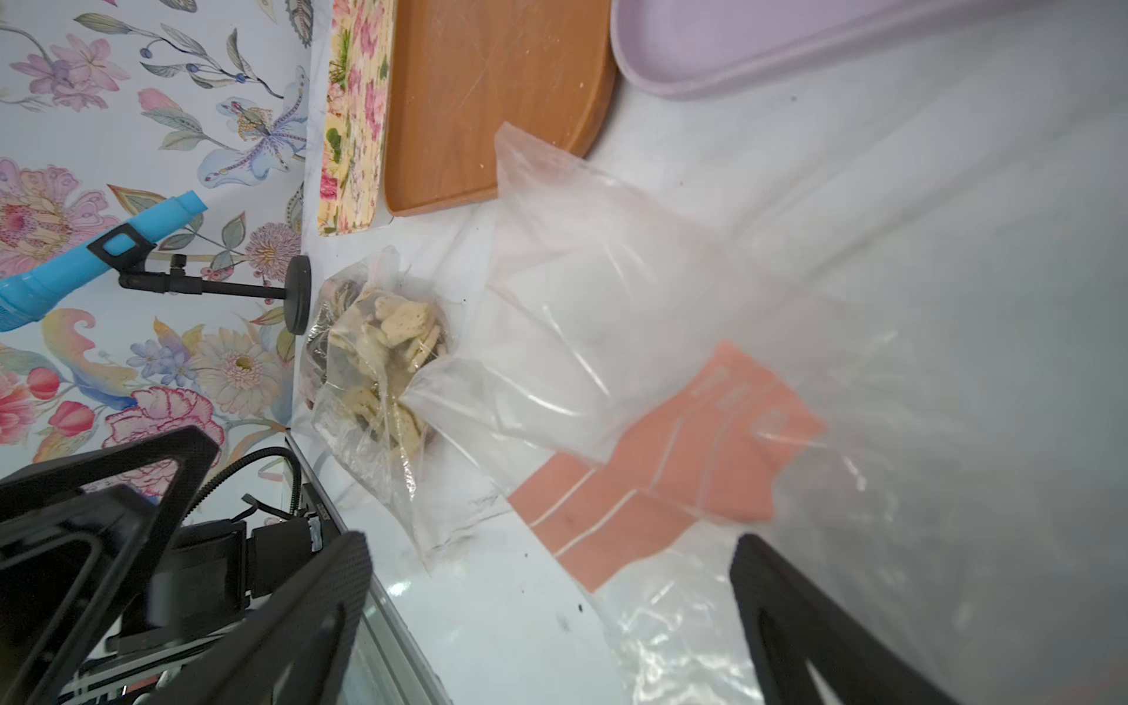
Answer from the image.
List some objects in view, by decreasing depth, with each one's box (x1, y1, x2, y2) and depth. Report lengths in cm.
1. black microphone stand: [86, 223, 312, 335], 56.2 cm
2. floral box: [317, 0, 395, 236], 39.4 cm
3. bag of dried food: [313, 249, 451, 539], 24.3 cm
4. brown plastic tray: [385, 0, 616, 216], 23.1 cm
5. purple plastic tray: [611, 0, 1044, 98], 12.5 cm

